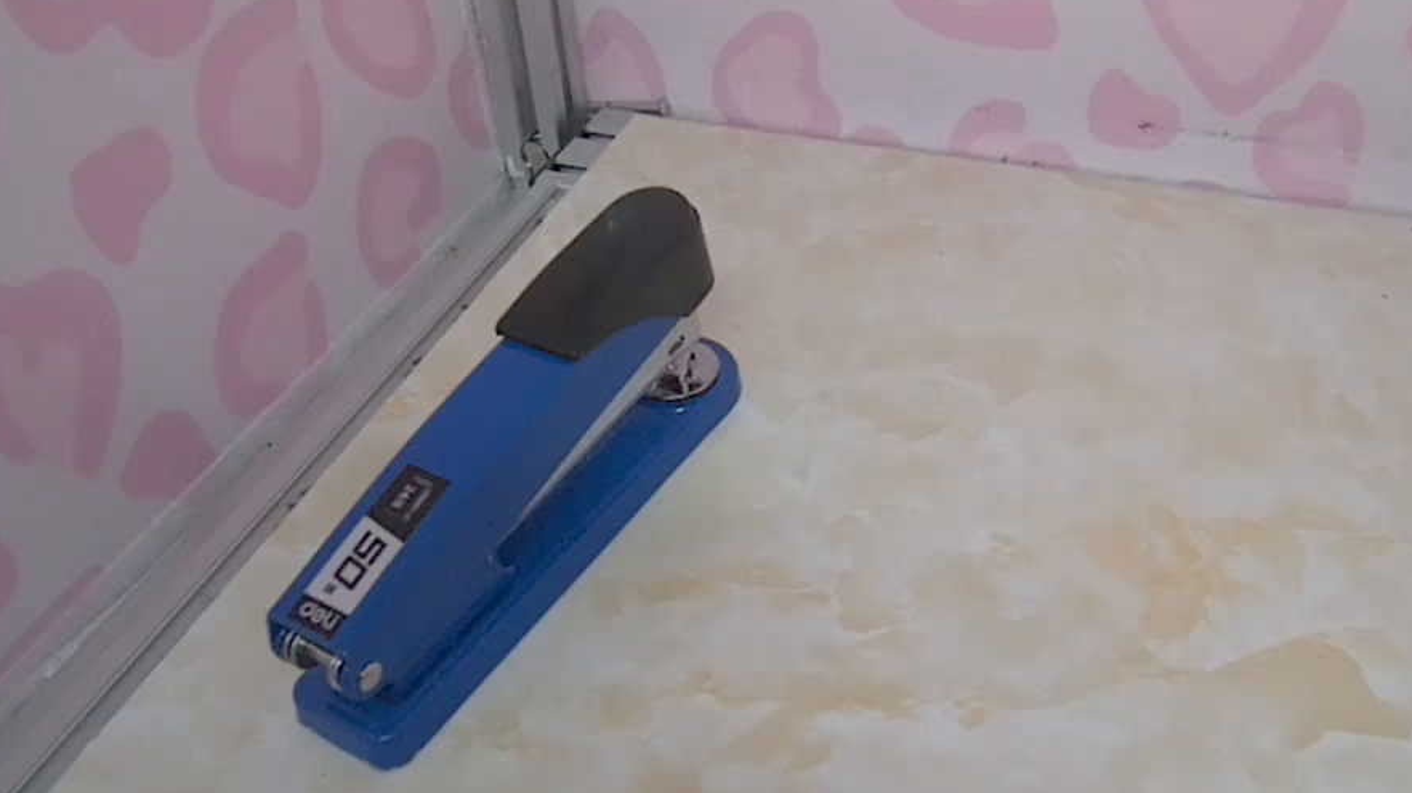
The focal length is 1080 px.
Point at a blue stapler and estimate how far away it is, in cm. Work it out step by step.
Position in the image: (584, 407)
Edge pixels: (298, 712), (709, 259)
Span in pixels = √((709 - 298)² + (712 - 259)²) = 612 px
Physical span ≈ 14.6 cm
Depth = focal length · physical span / span in pixels = 1080 · 14.6 / 612 = 25.8 cm
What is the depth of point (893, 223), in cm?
39.7
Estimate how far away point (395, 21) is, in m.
0.42
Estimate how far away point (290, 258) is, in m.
0.40
